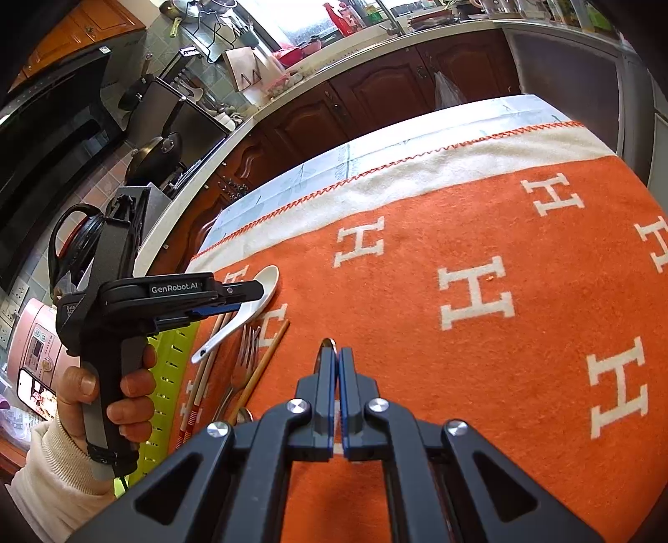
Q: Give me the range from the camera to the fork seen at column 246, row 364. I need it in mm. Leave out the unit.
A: 209
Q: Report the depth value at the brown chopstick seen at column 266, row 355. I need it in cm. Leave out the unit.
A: 19.7
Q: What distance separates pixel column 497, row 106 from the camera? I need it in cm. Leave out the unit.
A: 23.3
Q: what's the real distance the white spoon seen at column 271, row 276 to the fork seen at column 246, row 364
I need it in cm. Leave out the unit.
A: 8.9
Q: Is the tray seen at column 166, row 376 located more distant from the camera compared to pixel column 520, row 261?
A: yep
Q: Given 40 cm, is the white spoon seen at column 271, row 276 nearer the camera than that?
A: yep
